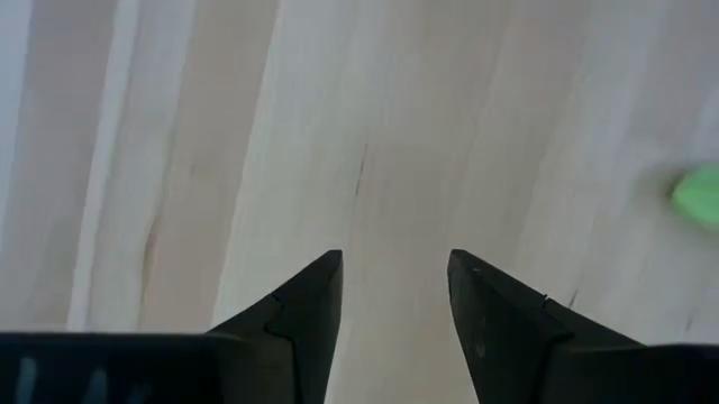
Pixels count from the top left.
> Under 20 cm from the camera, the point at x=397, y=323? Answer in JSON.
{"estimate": false}
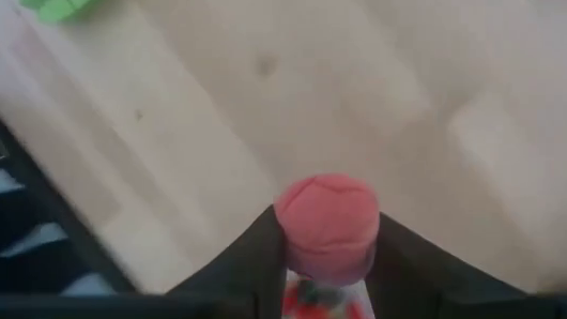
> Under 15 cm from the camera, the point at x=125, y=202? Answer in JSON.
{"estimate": false}
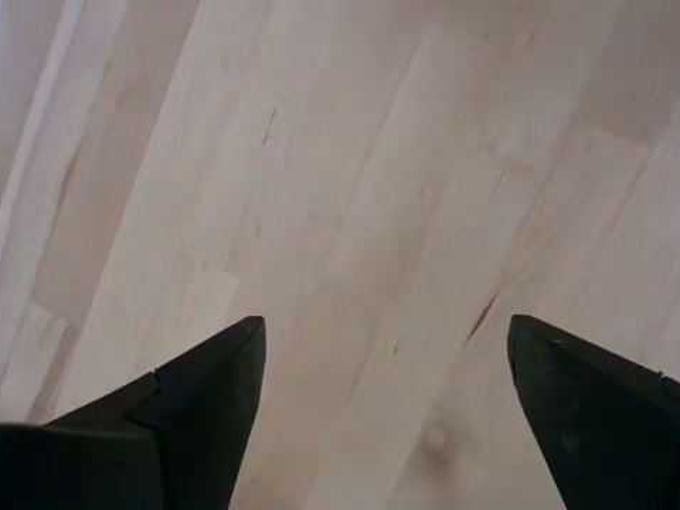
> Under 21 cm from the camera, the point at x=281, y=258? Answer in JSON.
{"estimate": false}
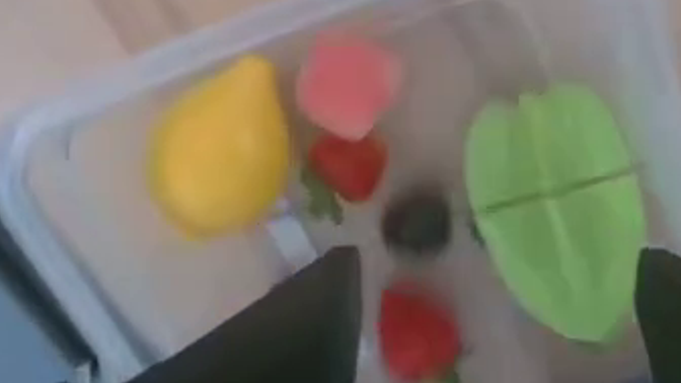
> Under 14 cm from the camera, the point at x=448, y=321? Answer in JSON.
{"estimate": false}
